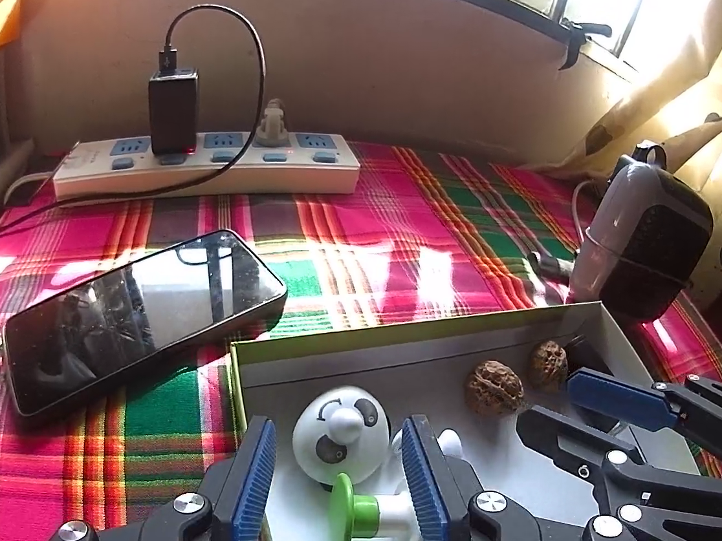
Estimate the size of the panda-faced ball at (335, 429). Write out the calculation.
Real size ≈ 4.0 cm
Edges: (314, 400), (370, 475)
Size in pixels = √((370 − 314)² + (475 − 400)²) = 94 px
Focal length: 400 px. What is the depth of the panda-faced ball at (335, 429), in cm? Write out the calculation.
Depth = focal length × real size ÷ size in pixels = 400 × 4.0 ÷ 94 = 17.0 cm
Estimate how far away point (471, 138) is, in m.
0.462
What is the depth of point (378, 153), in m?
0.396
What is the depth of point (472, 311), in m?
0.251
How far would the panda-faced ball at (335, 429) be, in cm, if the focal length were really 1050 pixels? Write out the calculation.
Depth = focal length × real size ÷ size in pixels = 1050 × 4.0 ÷ 94 = 44.7 cm
